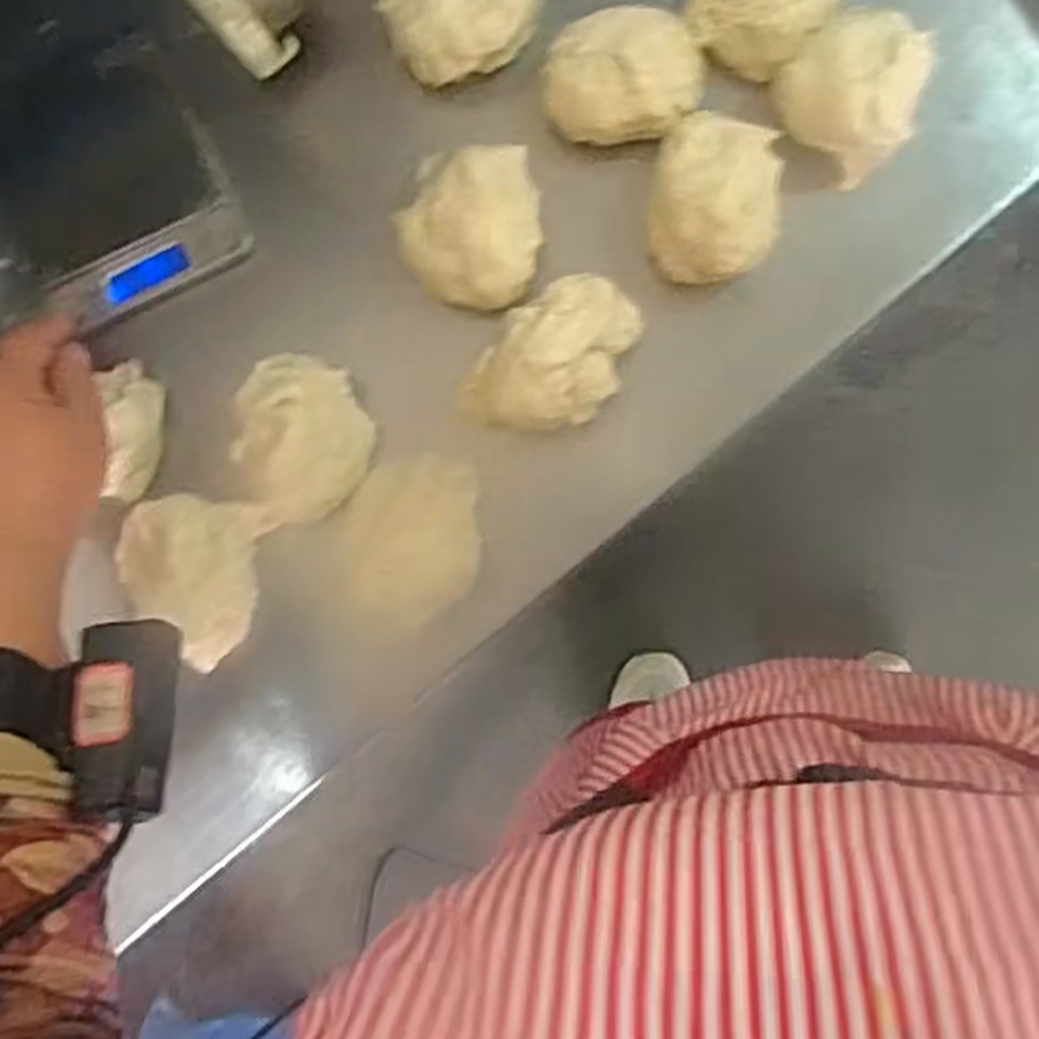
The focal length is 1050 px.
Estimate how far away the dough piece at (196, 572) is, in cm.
47.9
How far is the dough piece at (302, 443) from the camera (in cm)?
48.4
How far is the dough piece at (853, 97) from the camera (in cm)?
48.3
